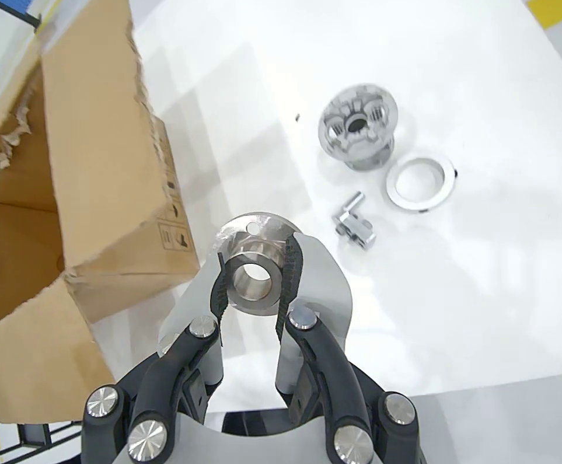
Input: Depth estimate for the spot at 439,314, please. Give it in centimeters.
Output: ~22.6 centimeters.
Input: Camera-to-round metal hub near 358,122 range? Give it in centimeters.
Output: ~21.8 centimeters.
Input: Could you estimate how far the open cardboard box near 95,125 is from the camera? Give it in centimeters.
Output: ~19.8 centimeters.
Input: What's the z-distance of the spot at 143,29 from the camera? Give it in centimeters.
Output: ~44.9 centimeters.
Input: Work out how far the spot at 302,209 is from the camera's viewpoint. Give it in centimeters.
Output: ~29.0 centimeters.
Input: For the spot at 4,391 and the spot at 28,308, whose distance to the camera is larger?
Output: The spot at 4,391.
